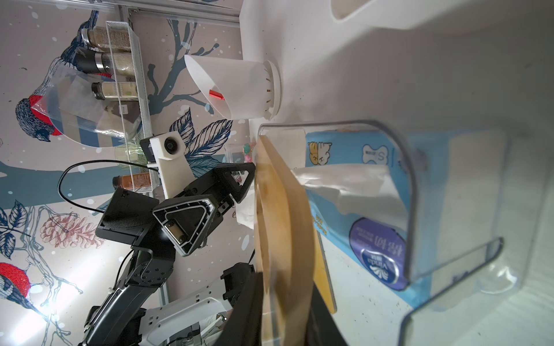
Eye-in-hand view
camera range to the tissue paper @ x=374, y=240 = 13 centimetres
